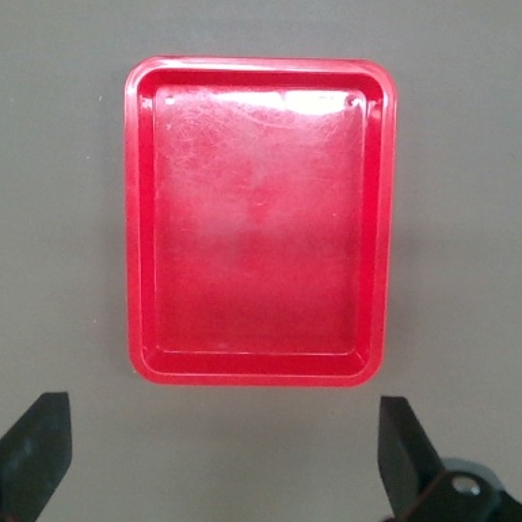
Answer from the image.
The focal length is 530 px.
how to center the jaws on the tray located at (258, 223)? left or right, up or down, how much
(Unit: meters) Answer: 0.007 m to the right and 0.008 m up.
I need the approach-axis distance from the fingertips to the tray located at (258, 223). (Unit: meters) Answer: 0.392 m forward.
